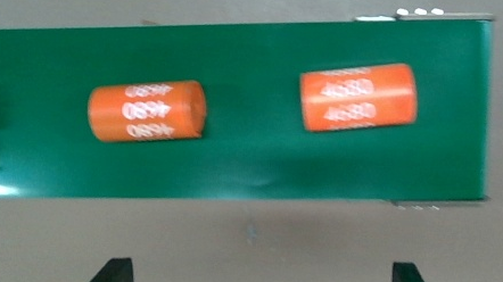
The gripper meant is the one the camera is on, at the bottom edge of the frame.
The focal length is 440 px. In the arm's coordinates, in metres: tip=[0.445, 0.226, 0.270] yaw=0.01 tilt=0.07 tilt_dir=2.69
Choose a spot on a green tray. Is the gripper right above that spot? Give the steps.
Green tray: at (35, 148)
Spot straight below the gripper: (295, 164)
Offset right in the picture: about -0.225 m
Offset up in the picture: about 0.013 m
Picture right, in the arm's axes = (cos(yaw), sin(yaw)) = (cos(0.01), sin(0.01)) = (1.000, 0.010)
Picture up, in the arm's axes = (-sin(yaw), cos(yaw)) = (-0.010, 1.000)
Move = offset right * picture right + offset up * picture up = -0.225 * (1.000, 0.010) + 0.013 * (-0.010, 1.000) = (-0.225, 0.011) m
Target = tip + move = (0.445, 0.226) + (-0.225, 0.011) = (0.220, 0.237) m
Length of the move = sqrt((-0.225)^2 + 0.011^2) = 0.225 m
Lined up (within 0.02 m)? 0.225 >= 0.02, so no
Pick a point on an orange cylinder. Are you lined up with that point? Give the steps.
Orange cylinder: at (374, 94)
Spot straight below the gripper: (295, 164)
Offset right in the picture: about 0.062 m
Offset up in the picture: about 0.058 m
Picture right, in the arm's axes = (cos(yaw), sin(yaw)) = (cos(0.01), sin(0.01)) = (1.000, 0.010)
Picture up, in the arm's axes = (-sin(yaw), cos(yaw)) = (-0.010, 1.000)
Move = offset right * picture right + offset up * picture up = 0.062 * (1.000, 0.010) + 0.058 * (-0.010, 1.000) = (0.061, 0.059) m
Target = tip + move = (0.445, 0.226) + (0.061, 0.059) = (0.506, 0.285) m
Length of the move = sqrt(0.061^2 + 0.059^2) = 0.085 m
Lined up (within 0.02 m)? 0.085 >= 0.02, so no
